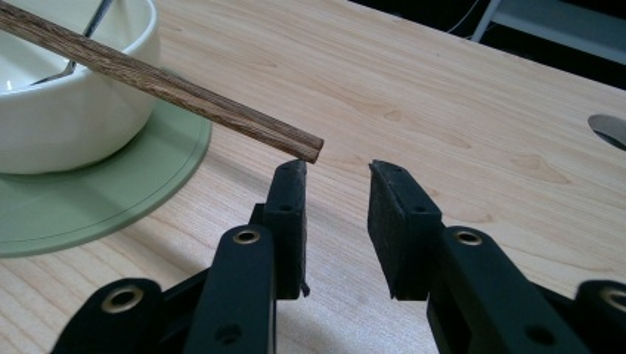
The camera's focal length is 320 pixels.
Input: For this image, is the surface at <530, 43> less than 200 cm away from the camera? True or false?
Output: True
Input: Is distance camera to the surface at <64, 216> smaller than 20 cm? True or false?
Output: True
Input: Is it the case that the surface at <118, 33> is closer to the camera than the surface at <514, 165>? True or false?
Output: True
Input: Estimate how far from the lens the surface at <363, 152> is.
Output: 20.7 cm
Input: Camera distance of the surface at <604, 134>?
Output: 25.4 cm
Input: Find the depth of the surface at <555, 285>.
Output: 16.1 cm
